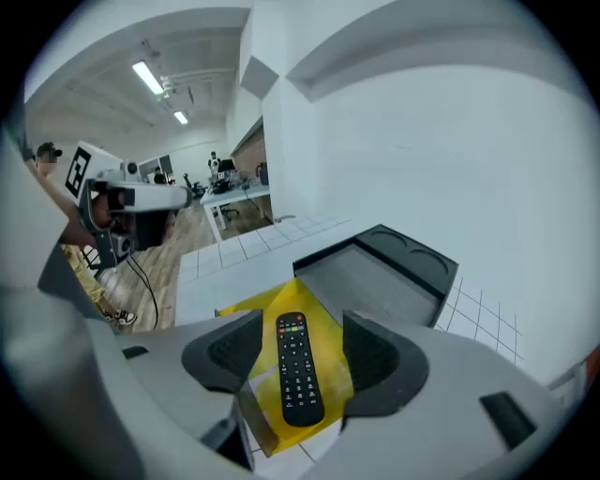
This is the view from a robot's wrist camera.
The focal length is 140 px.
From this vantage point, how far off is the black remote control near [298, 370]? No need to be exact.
Looking through the camera, the black remote control near [298, 370] is about 141 mm away.
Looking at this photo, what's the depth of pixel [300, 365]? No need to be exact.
From the viewpoint of this photo, pixel [300, 365] is 147 mm away.
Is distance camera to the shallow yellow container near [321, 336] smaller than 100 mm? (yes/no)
No.
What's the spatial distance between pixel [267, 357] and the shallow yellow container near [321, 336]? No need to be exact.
The straight-line distance between pixel [267, 357] and the shallow yellow container near [321, 336] is 85 mm.
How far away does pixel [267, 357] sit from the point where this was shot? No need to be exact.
The range from the camera to pixel [267, 357] is 167 mm.
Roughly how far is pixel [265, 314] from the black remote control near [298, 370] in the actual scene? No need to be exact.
Going straight from pixel [265, 314] to the black remote control near [298, 370] covers 107 mm.
